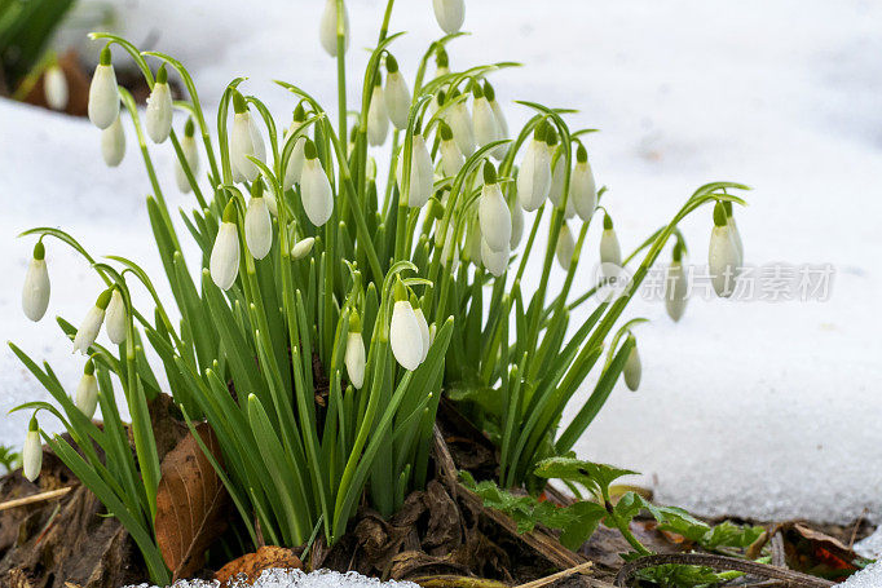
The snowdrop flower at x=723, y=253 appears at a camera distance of 44 centimeters.
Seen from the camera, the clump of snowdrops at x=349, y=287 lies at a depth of 46 centimeters.
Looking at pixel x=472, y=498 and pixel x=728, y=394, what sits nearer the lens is pixel x=472, y=498.
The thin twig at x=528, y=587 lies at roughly 45 centimeters from the camera.
